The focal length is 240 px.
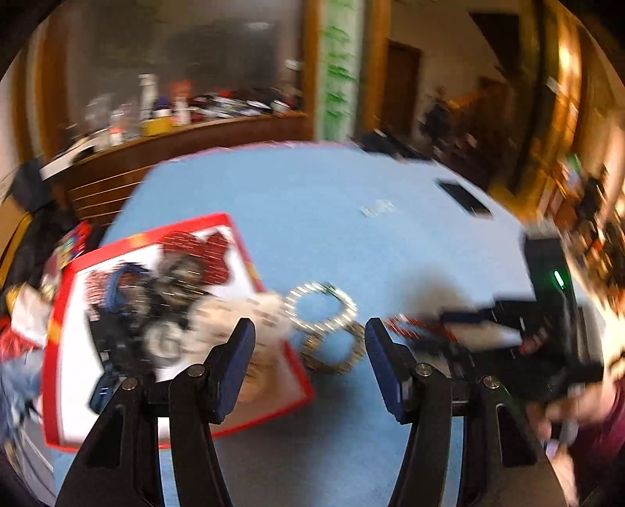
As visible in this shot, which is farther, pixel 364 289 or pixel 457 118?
pixel 457 118

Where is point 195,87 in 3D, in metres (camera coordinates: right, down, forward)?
(-0.467, -0.704, 0.700)

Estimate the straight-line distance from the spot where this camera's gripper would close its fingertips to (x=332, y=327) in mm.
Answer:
106

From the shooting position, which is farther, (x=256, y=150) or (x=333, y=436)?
(x=256, y=150)

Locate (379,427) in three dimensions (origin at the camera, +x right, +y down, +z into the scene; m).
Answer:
(0.057, 0.137, 0.157)

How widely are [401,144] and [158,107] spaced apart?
928 mm

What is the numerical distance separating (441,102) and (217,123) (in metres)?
2.830

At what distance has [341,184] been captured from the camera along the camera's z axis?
1.574 feet

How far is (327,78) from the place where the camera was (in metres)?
0.808

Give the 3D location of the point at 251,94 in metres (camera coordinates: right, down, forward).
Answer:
(-0.222, -0.625, 0.720)

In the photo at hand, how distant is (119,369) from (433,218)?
506mm

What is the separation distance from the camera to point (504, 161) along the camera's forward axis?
1444 mm

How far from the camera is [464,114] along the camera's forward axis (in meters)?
2.230

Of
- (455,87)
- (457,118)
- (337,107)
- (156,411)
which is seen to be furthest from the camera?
(455,87)

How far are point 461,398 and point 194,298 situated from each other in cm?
19.2

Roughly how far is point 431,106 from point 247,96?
260.2 cm

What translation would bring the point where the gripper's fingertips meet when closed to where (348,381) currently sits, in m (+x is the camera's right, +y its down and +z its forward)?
(0.033, 0.070, 0.059)

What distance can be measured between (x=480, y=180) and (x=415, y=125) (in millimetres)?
2585

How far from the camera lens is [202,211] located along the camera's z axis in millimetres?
381

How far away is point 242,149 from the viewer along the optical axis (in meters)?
0.649

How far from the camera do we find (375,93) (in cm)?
76.5

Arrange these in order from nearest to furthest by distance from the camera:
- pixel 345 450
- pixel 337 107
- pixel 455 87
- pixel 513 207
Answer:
pixel 345 450
pixel 337 107
pixel 513 207
pixel 455 87

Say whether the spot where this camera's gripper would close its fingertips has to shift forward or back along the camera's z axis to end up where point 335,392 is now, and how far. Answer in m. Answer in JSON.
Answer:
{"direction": "forward", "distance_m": 0.051}

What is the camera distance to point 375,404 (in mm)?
173

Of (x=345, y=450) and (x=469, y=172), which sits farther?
(x=469, y=172)

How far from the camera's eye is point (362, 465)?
13.2 cm

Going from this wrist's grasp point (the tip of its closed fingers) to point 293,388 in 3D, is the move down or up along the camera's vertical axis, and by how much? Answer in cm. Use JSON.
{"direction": "down", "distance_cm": 6.8}
